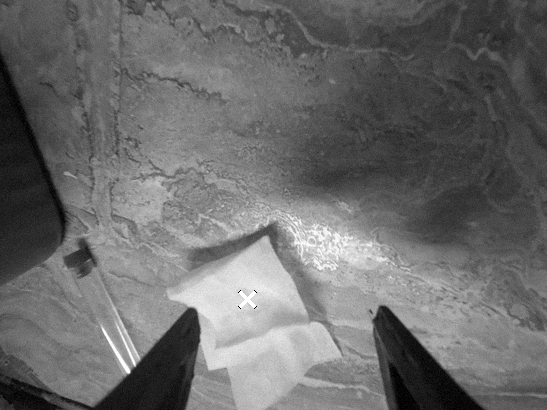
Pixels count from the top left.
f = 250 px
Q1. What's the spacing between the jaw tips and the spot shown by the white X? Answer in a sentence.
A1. The separation between the fingertips and the spot shown by the white X measures 2.6 inches.

